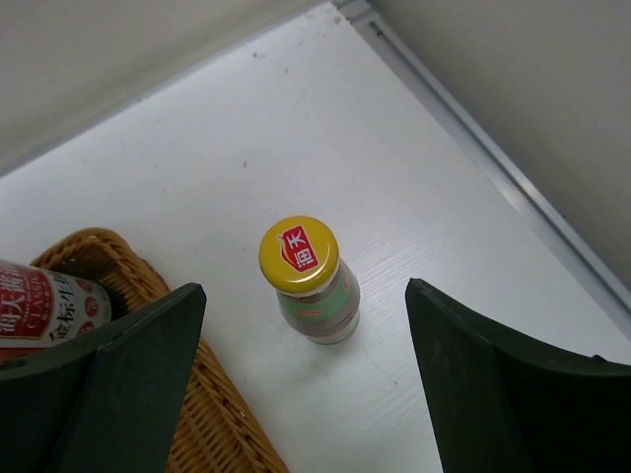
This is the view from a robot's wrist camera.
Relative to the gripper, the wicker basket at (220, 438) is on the left.
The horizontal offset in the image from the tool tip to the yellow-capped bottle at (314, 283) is 0.4cm to the right.
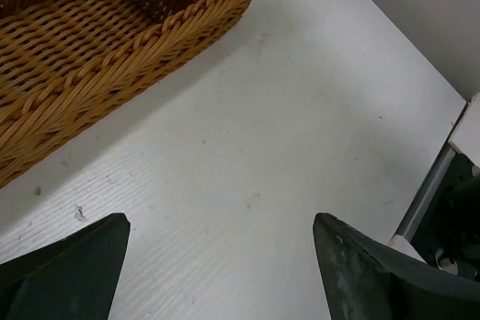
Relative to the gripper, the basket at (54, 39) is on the left.
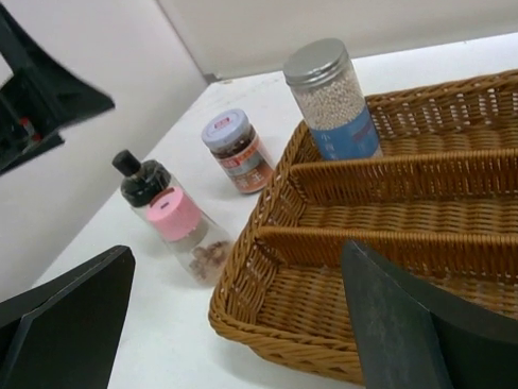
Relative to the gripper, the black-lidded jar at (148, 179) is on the left.
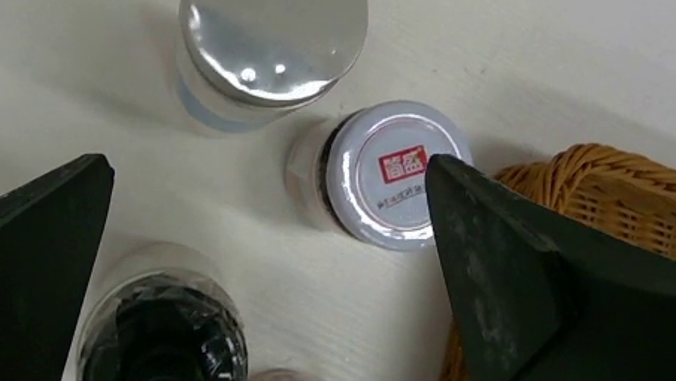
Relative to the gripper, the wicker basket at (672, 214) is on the right.
